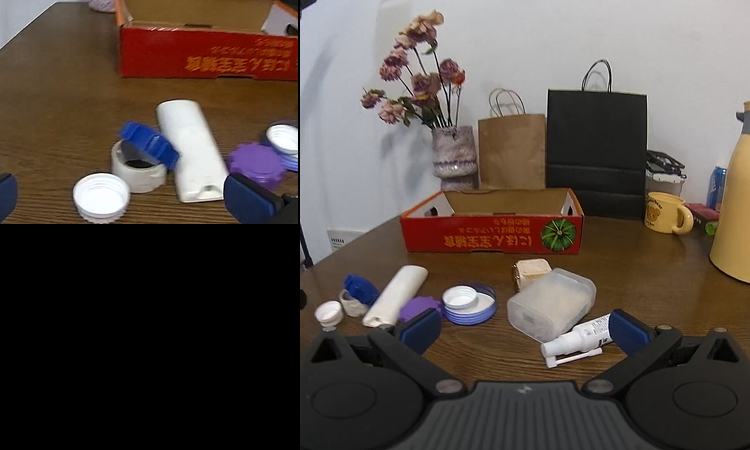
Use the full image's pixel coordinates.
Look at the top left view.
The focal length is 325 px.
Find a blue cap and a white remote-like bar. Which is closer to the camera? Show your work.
Blue cap: pixel (149, 142), depth ~ 24.6 cm
White remote-like bar: pixel (190, 153), depth ~ 27.4 cm
Comparison: 24.6 < 27.4
Answer: blue cap
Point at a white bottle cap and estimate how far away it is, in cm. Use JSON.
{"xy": [102, 197], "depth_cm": 22.9}
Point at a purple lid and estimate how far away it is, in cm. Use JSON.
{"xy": [256, 164], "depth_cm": 25.9}
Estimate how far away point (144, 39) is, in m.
0.397
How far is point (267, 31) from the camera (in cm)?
60.8
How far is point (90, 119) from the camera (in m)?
0.344
